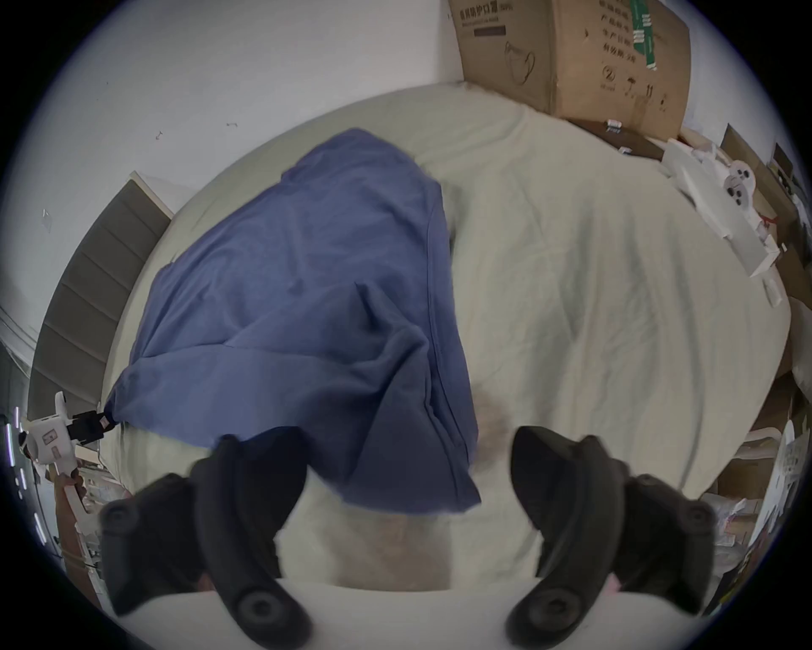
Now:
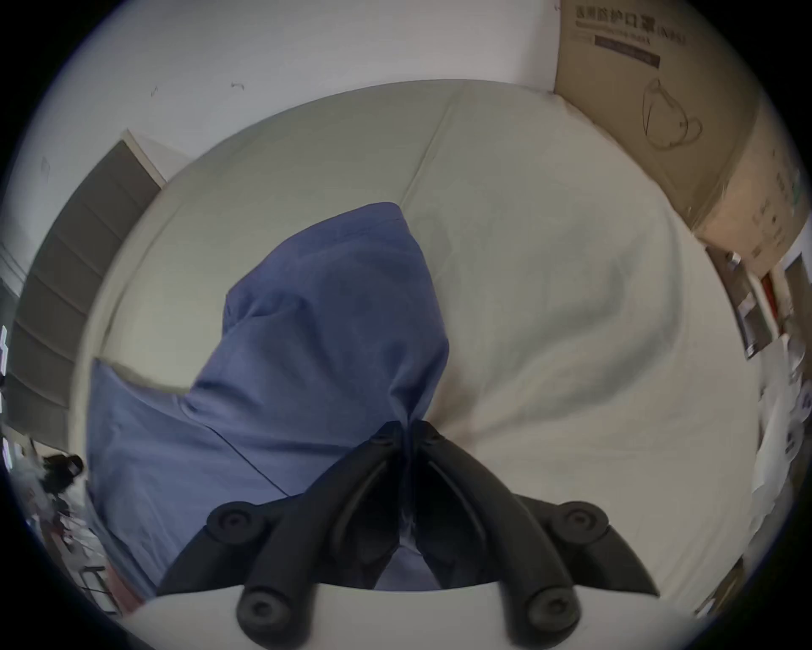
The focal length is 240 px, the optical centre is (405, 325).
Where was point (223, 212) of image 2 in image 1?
[260, 181]
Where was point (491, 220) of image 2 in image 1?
[402, 135]
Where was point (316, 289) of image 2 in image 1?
[332, 165]
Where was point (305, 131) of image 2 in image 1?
[298, 140]
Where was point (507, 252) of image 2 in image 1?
[409, 140]
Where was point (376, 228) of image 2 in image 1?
[352, 145]
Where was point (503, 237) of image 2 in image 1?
[408, 137]
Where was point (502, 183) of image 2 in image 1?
[409, 125]
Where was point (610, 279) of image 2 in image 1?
[462, 133]
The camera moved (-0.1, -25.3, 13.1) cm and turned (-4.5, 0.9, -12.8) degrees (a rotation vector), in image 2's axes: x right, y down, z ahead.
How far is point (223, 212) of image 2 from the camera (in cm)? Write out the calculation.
Same point in image 1: (260, 181)
Lens distortion: too large to triangulate
Depth by eye ~ 23.0 cm
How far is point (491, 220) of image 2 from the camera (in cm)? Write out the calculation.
Same point in image 1: (402, 135)
Lens distortion: too large to triangulate
Depth by eye ~ 16.1 cm
